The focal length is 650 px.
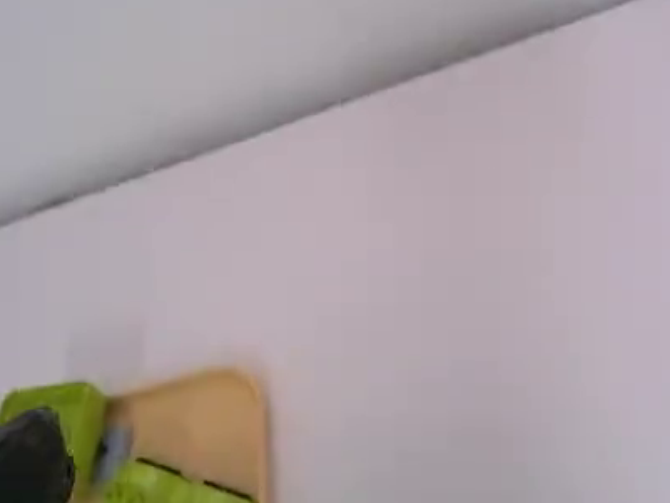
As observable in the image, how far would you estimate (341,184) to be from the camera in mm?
458

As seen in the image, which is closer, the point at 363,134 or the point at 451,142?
the point at 451,142

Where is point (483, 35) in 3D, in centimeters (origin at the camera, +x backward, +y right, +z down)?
(-48.1, 11.4, -16.5)

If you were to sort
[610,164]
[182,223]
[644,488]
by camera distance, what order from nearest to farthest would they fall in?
1. [644,488]
2. [610,164]
3. [182,223]

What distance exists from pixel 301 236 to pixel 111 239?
170 millimetres

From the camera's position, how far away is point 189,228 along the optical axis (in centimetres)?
49.7

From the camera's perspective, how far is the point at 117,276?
1.647 feet

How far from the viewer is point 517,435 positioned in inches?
13.03

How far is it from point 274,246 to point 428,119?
14.0 centimetres

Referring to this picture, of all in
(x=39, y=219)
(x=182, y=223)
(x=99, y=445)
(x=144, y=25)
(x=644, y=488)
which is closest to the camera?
(x=644, y=488)

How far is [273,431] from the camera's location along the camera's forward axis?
388 millimetres

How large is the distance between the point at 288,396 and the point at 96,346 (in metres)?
0.163

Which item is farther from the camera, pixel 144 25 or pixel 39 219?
pixel 39 219

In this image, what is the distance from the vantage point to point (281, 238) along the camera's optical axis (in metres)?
0.456

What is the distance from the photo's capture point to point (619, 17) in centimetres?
43.1

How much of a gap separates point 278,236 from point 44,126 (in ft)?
0.735

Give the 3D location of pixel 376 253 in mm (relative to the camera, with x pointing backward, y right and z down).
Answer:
(-418, 27, 1)

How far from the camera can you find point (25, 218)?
585 millimetres

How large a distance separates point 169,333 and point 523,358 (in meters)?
0.238

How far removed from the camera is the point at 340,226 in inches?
17.34

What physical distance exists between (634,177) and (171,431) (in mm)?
317

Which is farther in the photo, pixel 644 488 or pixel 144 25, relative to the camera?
pixel 144 25

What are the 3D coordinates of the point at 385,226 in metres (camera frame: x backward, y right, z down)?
(-0.425, 0.033, -0.017)
